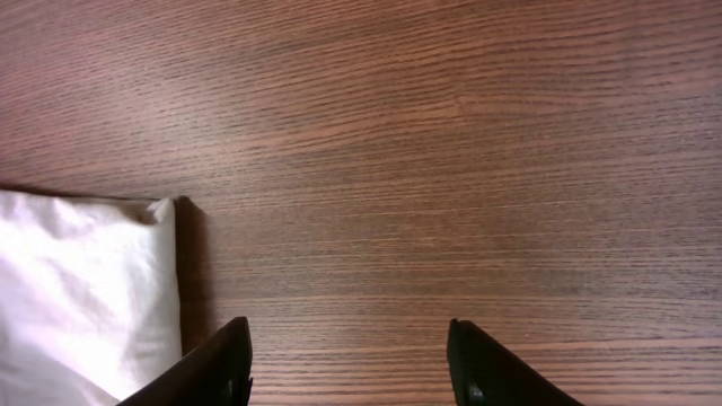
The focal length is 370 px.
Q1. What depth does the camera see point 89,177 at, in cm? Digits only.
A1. 22.7

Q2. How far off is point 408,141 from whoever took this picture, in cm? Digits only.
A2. 18.5

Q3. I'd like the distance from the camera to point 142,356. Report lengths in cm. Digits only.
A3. 23.8

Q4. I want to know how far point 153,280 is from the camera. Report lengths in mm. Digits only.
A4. 230

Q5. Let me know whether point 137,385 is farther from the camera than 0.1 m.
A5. Yes

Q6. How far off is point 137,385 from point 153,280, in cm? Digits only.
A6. 7.6

